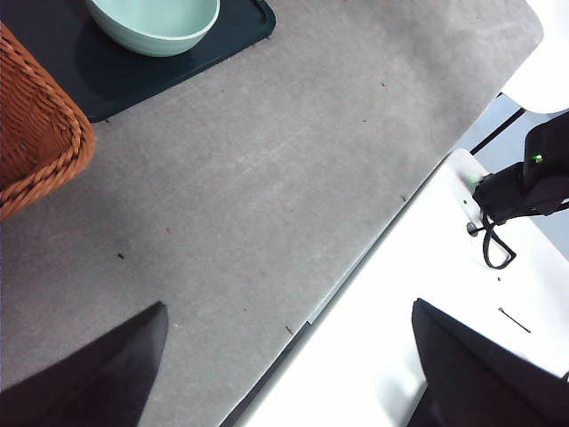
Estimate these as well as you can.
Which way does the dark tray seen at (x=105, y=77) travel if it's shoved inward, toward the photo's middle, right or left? right
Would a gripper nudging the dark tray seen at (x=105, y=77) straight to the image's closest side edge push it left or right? left
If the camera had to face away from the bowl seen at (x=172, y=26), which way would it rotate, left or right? right
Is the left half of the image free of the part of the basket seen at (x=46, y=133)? no
